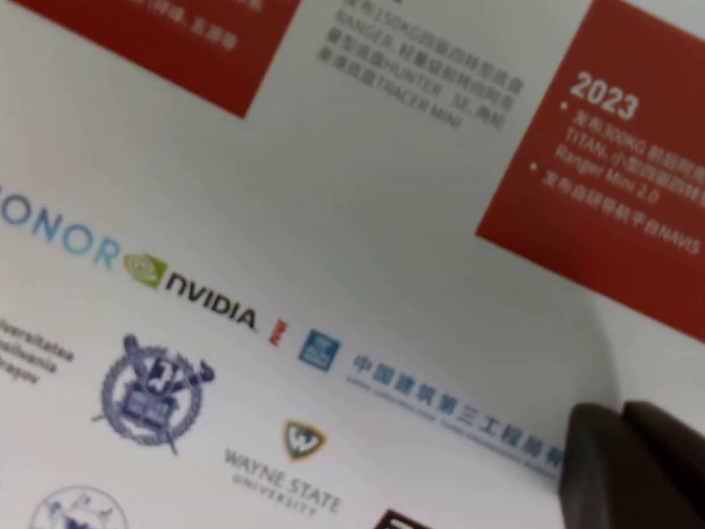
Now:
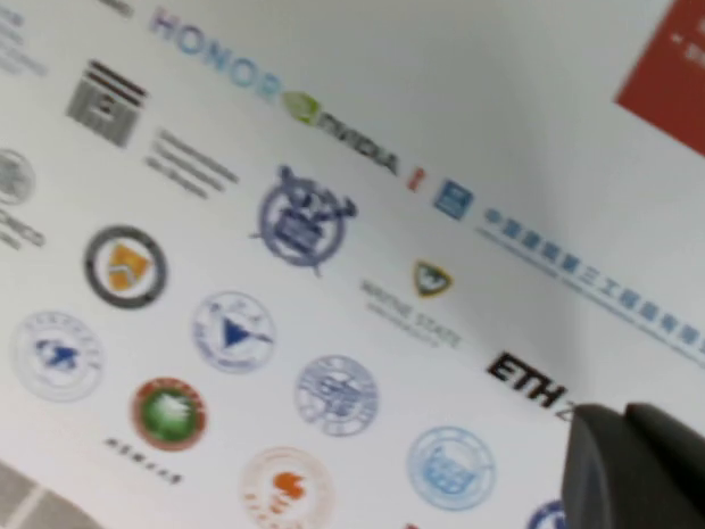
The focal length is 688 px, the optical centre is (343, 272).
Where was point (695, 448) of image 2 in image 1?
on the gripper
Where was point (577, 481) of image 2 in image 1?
on the gripper
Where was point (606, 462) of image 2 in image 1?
on the gripper
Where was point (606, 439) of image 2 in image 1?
on the gripper
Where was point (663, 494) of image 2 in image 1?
on the gripper
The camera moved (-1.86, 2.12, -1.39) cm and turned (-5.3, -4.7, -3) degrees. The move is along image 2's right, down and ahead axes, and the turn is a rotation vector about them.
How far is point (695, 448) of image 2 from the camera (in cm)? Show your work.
Same point in image 1: it moves with the camera, so can't triangulate
Estimated depth ≈ 9.8 cm
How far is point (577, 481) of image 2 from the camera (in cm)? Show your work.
Same point in image 1: it moves with the camera, so can't triangulate
Estimated depth ≈ 11.1 cm
